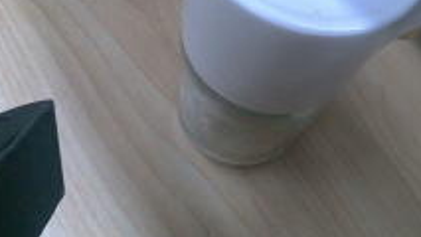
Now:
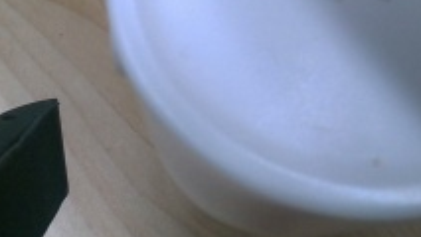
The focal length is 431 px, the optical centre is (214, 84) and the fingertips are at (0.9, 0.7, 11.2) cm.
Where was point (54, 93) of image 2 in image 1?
[87, 47]
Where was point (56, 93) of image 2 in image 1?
[89, 47]
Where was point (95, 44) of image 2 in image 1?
[123, 12]
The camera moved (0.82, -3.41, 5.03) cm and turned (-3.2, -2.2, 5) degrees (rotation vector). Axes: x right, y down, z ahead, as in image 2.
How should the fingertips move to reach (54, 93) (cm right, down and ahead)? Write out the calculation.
In image 1: (87, 47)
Lens distortion: small
Without the rotation = (87, 47) rotated by (3.2, 2.2, -5) degrees = (100, 34)
Shift in y = 34 − 93 = -59 px
Pixels from centre = 34 − 84 = -50 px
Depth = (focal length × move down − pixels from centre × move ahead) ÷ shift = (431 × (-3.41) − (-50) × 5.03) ÷ (-59) = (-1469.71 − (-251.5)) ÷ (-59) = -1218.21 ÷ (-59) = 20.6 cm
Right of the camera = (x − centre x) × depth ÷ focal length = (54 − 214) × 20.6 ÷ 431 = -7.6 cm
Down from the camera = (y − centre y) × depth ÷ focal length = (93 − 84) × 20.6 ÷ 431 = 0.4 cm
Offset = (right, down, depth) − fingertips = (-7.6, 0.4, 20.6) − (0.9, 0.7, 11.2) = (-8.5, -0.3, 9.4) cm
Would closing now pinch that exact spot? no
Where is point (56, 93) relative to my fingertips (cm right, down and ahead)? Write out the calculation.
In image 1: (89, 47)
Lens distortion: small
Without the rotation = (89, 47) rotated by (3.2, 2.2, -5) degrees = (102, 33)
Shift in y = 33 − 93 = -60 px
Pixels from centre = 33 − 84 = -51 px
Depth = (focal length × move down − pixels from centre × move ahead) ÷ shift = (431 × (-3.41) − (-51) × 5.03) ÷ (-60) = (-1469.71 − (-256.53)) ÷ (-60) = -1213.18 ÷ (-60) = 20.2 cm
Right of the camera = (x − centre x) × depth ÷ focal length = (56 − 214) × 20.2 ÷ 431 = -7.4 cm
Down from the camera = (y − centre y) × depth ÷ focal length = (93 − 84) × 20.2 ÷ 431 = 0.4 cm
Offset = (right, down, depth) − fingertips = (-7.4, 0.4, 20.2) − (0.9, 0.7, 11.2) = (-8.3, -0.3, 9.0) cm
Would closing now pinch that exact spot? no
